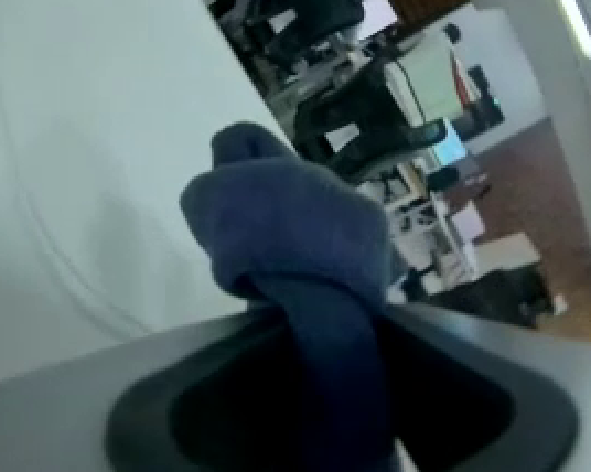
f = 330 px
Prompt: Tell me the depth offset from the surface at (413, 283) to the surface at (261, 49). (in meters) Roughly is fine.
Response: -0.4

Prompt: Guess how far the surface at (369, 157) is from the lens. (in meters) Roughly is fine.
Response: 1.6

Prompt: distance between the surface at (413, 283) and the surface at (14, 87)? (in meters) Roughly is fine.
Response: 2.1

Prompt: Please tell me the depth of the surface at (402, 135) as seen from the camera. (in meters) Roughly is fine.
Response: 1.4

